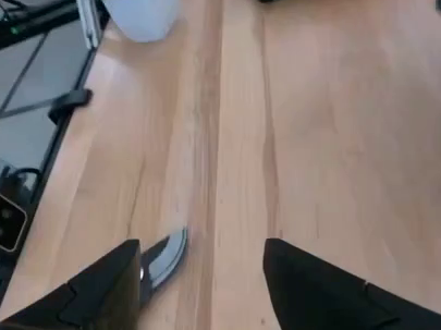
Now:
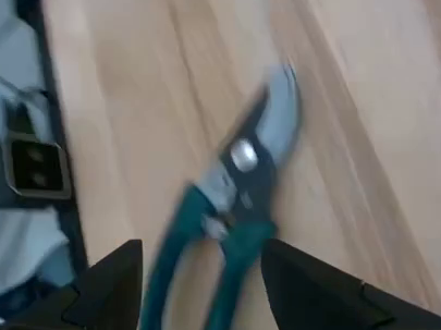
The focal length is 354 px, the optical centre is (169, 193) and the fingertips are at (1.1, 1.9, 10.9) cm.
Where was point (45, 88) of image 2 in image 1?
[40, 172]
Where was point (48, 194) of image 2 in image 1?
out of view
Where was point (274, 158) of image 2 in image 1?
[153, 285]
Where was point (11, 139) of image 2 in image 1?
out of view
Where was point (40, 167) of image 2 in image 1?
[4, 224]
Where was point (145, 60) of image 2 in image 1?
[112, 186]
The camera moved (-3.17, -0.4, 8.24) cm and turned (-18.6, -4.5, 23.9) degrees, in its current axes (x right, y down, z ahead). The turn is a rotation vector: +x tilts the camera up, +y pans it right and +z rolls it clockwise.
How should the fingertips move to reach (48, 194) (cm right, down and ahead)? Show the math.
Match in image 1: out of view, so can't triangulate
Depth by eye ~ 23.8 cm
Right of the camera = (x - centre x) * depth / focal length = (48 - 169) * 23.8 / 354 = -8.1 cm
Down from the camera = (y - centre y) * depth / focal length = (194 - 193) * 23.8 / 354 = 0.1 cm
From the fingertips = (right, down, depth) - fingertips = (-8.1, 0.1, 23.8) - (1.1, 1.9, 10.9) = (-9.2, -1.8, 12.9) cm
Between the fingers? no
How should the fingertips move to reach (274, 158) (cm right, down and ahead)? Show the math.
Match in image 1: (153, 285)
Lens distortion: small
With the camera's turn undone = (153, 285) rotated by (18.6, 4.5, -23.9) degrees = (195, 164)
Parallax in x = 195 - 274 = -79 px
Pixels from centre = 195 - 169 = 26 px
Depth = (focal length * move right - pixels from centre * move ahead) / parallax = (354 * (-3.17) - 26 * 8.24) / (-79) = (-1122.18 - 214.24) / (-79) = -1336.42 / (-79) = 16.9 cm
Right of the camera = (x - centre x) * depth / focal length = (274 - 169) * 16.9 / 354 = 5.0 cm
Down from the camera = (y - centre y) * depth / focal length = (158 - 193) * 16.9 / 354 = -1.7 cm
From the fingertips = (right, down, depth) - fingertips = (5.0, -1.7, 16.9) - (1.1, 1.9, 10.9) = (3.9, -3.6, 6.0) cm
Between the fingers? no
